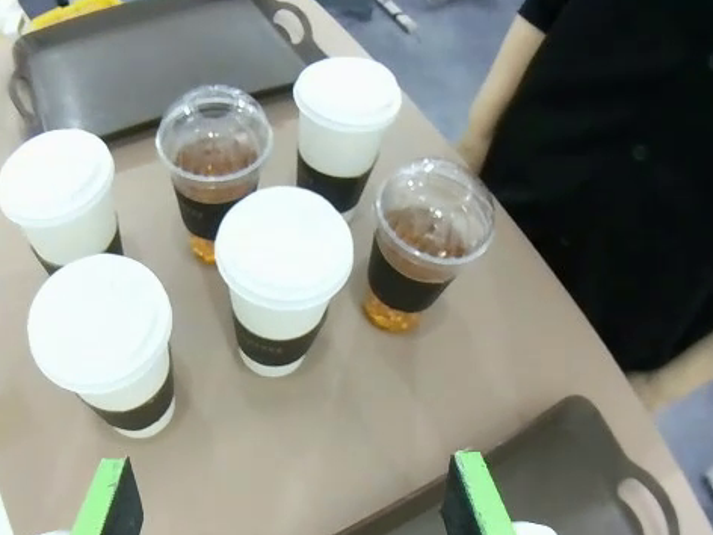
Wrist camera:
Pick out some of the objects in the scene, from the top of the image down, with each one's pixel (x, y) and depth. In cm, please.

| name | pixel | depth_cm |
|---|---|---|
| white paper cup | [346, 106] | 41.4 |
| clear plastic cup | [215, 142] | 38.8 |
| clear plastic cup | [434, 218] | 37.2 |
| white paper cup | [283, 254] | 34.0 |
| white paper cup | [100, 327] | 30.4 |

